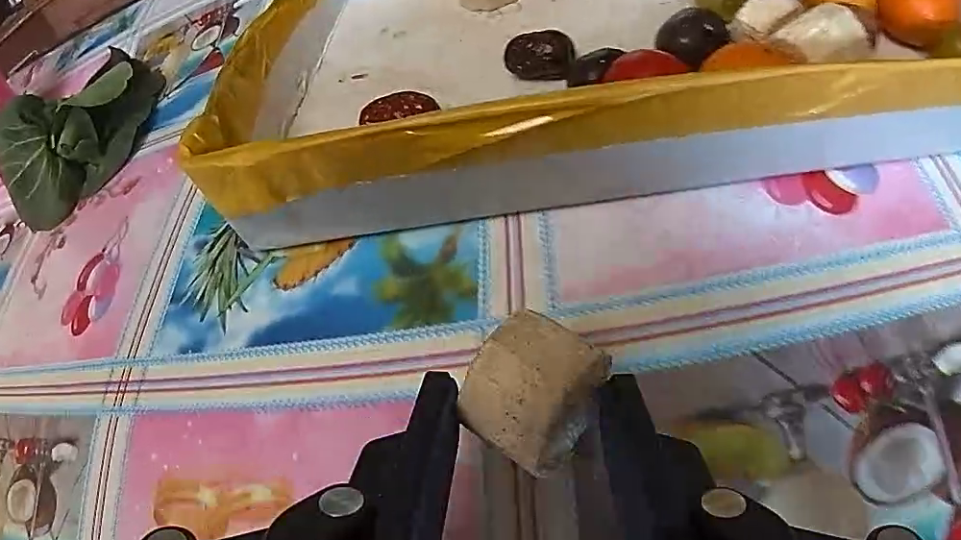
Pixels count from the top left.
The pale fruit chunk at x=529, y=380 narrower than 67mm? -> Yep.
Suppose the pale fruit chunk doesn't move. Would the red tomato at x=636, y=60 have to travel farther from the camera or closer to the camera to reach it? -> Closer.
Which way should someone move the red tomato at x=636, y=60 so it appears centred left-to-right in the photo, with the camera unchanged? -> Left.
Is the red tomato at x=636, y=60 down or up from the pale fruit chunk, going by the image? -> Up.
